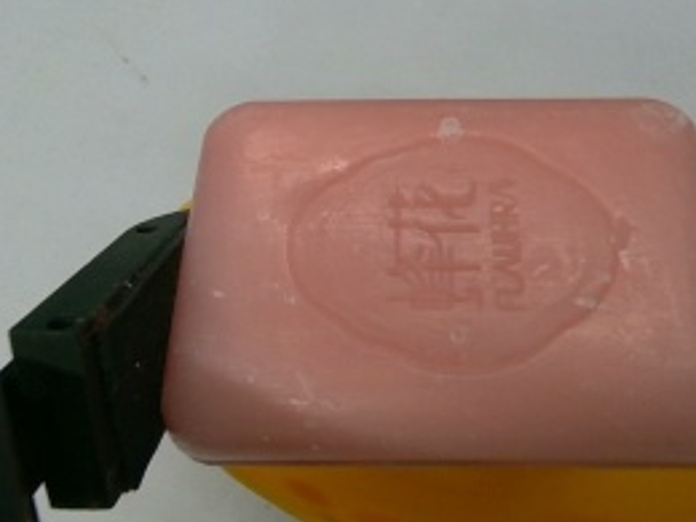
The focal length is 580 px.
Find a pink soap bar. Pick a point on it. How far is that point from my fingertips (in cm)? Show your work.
Where the fingertips would meet: at (441, 253), depth ≈ 11.2 cm
Pink soap bar: at (456, 303), depth ≈ 7.4 cm
Ahead = object depth - fingertip depth = 7.4 - 11.2 = -3.8 cm
Right of the fingertips ≈ -0.1 cm
Down from the fingertips ≈ 0.4 cm
Distance = √(ahead² + right² + down²) = √((-3.8)² + (-0.1)² + 0.4²) = 3.8 cm
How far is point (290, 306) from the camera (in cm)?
7.6
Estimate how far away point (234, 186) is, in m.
0.082
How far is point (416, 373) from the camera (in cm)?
7.2
